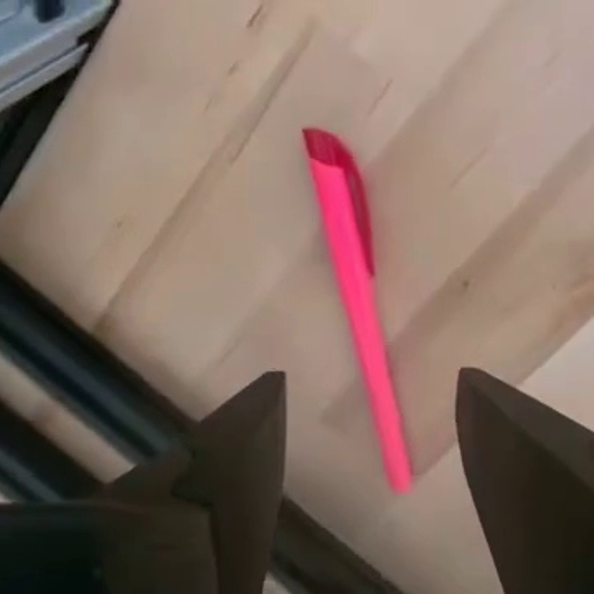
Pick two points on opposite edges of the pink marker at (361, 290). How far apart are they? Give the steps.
Physical size ≈ 13.4 cm
Edge pixels: (327, 132), (406, 490)
Size in pixels = sqrt((406 - 327)^2 + (490 - 132)^2) = 367 px
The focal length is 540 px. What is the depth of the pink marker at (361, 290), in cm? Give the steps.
Distance = focal length * physical size / size in pixels = 540 * 13.4 / 367 = 19.7 cm
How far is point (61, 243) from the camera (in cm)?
20.7
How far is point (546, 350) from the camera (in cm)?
18.7
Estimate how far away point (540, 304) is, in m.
0.184
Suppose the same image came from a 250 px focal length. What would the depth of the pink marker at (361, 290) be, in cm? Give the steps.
Distance = focal length * physical size / size in pixels = 250 * 13.4 / 367 = 9.1 cm
